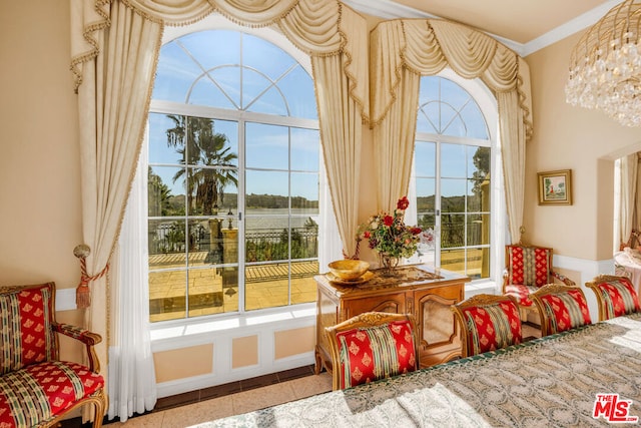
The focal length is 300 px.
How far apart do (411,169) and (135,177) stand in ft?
8.34

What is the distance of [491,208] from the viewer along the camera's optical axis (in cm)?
407

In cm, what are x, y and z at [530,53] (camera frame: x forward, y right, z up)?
(388, 276, 211)

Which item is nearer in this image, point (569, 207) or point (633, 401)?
point (633, 401)

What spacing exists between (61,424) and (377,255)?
9.17ft

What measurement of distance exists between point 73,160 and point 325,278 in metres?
2.14

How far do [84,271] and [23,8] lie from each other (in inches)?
73.6

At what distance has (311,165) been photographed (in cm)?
302

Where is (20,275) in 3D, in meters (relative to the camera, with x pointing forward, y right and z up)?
(2.06, -2.09, -0.43)

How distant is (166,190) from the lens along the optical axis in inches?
101

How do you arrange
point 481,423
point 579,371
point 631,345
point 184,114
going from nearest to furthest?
1. point 481,423
2. point 579,371
3. point 631,345
4. point 184,114

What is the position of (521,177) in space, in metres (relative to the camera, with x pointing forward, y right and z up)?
(3.87, 2.63, 0.47)

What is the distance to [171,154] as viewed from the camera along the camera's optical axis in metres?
2.57

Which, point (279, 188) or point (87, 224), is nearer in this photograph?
point (87, 224)

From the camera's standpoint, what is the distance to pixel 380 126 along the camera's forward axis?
2.97 m

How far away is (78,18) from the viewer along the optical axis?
204 cm

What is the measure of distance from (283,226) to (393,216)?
3.58ft

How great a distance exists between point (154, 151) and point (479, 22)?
12.2ft

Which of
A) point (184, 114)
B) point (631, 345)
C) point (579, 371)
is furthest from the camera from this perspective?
point (184, 114)

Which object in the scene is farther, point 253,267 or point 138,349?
point 253,267

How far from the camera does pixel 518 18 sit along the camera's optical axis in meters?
3.31

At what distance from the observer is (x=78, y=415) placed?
2160mm

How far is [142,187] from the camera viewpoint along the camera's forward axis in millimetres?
2314
